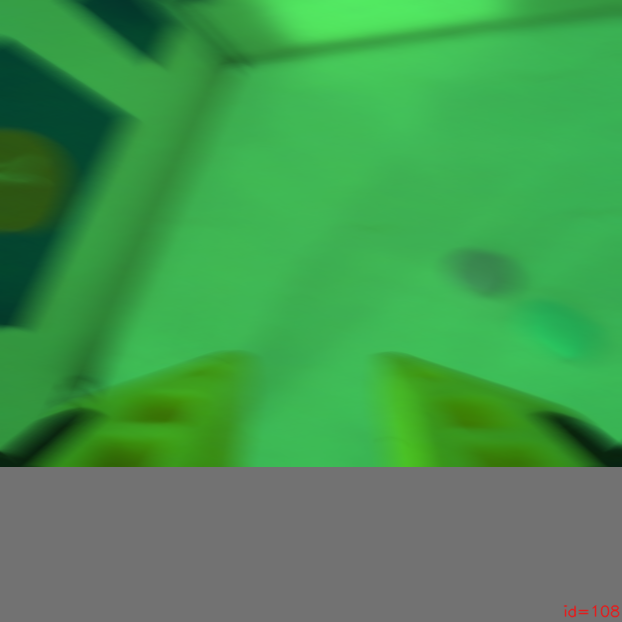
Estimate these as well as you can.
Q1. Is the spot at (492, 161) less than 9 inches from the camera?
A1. no

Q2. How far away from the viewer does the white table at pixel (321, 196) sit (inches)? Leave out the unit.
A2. 22.0

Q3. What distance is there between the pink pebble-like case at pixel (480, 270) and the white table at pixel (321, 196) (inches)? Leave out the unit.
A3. 9.9

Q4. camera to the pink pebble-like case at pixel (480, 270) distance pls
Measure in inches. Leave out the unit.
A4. 15.0

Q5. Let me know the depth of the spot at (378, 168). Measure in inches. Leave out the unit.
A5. 20.5

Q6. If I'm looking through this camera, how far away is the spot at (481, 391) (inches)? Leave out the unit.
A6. 2.8

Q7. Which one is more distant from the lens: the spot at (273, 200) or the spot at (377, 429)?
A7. spot at (273, 200)

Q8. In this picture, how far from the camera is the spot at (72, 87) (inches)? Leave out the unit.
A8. 24.7

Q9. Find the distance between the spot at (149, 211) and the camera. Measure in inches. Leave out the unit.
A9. 30.5

